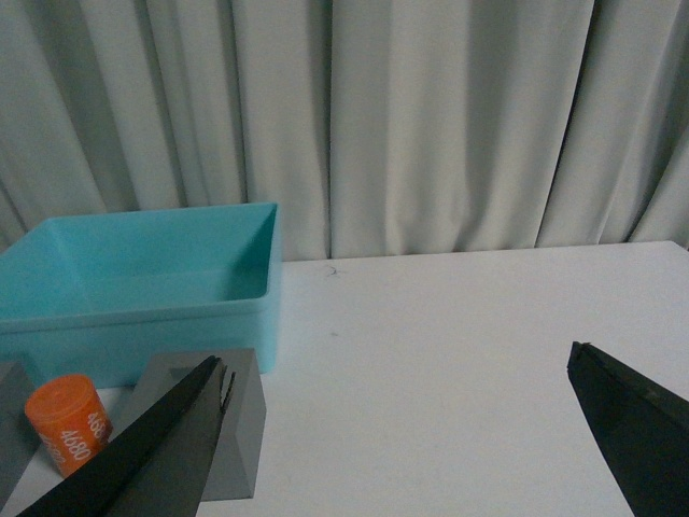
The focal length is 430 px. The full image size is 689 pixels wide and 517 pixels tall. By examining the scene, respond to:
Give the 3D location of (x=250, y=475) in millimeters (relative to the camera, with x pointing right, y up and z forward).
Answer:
(-76, -171, 343)

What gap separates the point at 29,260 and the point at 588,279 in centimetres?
74.3

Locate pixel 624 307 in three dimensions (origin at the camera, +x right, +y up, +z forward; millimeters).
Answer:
(360, -56, 547)

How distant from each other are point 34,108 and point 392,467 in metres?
0.577

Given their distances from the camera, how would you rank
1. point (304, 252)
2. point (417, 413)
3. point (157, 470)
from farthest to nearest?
point (304, 252) > point (417, 413) > point (157, 470)

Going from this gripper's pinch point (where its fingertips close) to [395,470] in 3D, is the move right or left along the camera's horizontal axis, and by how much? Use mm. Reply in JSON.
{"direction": "right", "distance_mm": 35}

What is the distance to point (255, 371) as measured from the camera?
1.230 feet

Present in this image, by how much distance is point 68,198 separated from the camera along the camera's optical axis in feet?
1.926

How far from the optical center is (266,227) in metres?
0.613

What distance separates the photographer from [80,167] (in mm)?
567

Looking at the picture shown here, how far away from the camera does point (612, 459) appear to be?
0.088 m

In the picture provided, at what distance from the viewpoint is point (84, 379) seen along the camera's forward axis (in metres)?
0.350

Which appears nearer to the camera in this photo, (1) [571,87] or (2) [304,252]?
(1) [571,87]

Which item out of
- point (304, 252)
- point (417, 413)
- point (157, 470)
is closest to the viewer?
point (157, 470)

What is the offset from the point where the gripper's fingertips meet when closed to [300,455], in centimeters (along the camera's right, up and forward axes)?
(-4.7, -14.8, 28.0)

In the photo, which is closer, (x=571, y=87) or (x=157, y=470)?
(x=157, y=470)

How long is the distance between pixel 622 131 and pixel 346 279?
419 mm

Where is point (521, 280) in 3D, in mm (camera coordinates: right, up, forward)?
(250, -24, 606)

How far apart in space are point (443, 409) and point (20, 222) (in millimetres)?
627

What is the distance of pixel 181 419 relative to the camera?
0.078 meters

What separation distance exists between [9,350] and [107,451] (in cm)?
44.5

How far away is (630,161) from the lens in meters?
0.603

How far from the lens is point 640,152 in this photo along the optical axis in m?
0.602

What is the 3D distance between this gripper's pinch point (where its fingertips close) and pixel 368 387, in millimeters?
362

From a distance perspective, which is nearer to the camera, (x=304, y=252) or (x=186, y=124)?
(x=186, y=124)

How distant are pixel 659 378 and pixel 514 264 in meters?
0.244

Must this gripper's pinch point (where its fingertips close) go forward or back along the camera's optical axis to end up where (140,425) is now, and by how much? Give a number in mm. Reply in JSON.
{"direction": "back", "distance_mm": 25}
